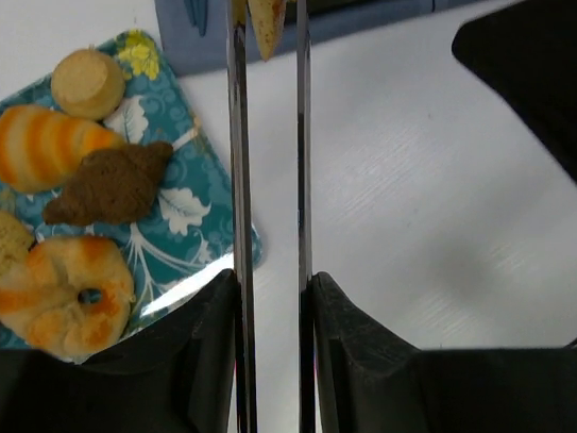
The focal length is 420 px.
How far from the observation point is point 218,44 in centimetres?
41.0

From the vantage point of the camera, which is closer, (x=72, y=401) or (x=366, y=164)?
(x=72, y=401)

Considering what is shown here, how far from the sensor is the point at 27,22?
440 millimetres

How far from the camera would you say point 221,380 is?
0.096 meters

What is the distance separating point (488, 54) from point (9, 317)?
38.7 cm

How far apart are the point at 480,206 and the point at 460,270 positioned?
6.2cm

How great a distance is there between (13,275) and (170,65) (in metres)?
0.236

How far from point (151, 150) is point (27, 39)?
7.91 inches

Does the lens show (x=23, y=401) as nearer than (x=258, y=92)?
Yes

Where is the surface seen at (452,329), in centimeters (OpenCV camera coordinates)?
(14.9, 10.3, 37.2)

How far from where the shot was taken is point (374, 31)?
0.410m

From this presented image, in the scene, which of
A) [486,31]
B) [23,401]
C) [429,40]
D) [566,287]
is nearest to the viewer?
[23,401]

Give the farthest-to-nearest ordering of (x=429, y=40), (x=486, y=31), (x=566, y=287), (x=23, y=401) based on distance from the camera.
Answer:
(x=429, y=40) → (x=566, y=287) → (x=486, y=31) → (x=23, y=401)

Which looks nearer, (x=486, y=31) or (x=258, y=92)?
(x=486, y=31)

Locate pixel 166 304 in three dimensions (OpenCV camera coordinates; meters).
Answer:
(-0.115, 0.083, 0.390)

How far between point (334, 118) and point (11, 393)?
39.1 centimetres

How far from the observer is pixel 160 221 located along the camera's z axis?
0.399 m

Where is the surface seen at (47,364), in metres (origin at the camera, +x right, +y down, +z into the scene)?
(-0.021, 0.013, 0.035)

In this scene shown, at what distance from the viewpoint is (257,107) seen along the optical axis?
0.410 metres

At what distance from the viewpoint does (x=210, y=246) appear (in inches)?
15.48

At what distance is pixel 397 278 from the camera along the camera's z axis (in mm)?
381

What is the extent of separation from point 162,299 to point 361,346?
34.4 cm

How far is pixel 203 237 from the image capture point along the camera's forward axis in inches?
15.53
